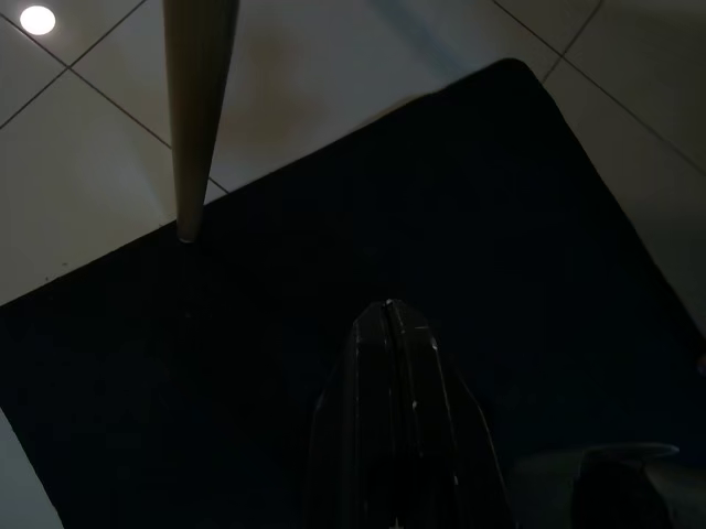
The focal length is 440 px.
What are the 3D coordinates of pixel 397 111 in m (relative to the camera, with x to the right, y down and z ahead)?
(0.075, -0.244, 0.712)

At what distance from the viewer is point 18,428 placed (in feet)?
1.741

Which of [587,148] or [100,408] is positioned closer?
[100,408]

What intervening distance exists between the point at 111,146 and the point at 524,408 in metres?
0.708

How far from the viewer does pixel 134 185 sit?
23.96 inches

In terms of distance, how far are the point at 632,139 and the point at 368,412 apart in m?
0.949

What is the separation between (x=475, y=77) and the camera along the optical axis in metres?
0.760

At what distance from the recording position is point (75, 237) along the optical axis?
0.582 meters

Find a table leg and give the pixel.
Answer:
(195, 110)

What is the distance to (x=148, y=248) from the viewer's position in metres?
0.595

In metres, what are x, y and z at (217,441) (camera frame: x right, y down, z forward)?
(-0.174, 0.233, 0.568)

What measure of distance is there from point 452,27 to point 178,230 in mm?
593

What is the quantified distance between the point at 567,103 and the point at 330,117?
17.54 inches

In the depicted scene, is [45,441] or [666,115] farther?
[666,115]

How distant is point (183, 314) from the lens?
58.7 centimetres

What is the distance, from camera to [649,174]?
81.7 cm

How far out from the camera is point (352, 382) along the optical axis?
80mm

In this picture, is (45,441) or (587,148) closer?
(45,441)
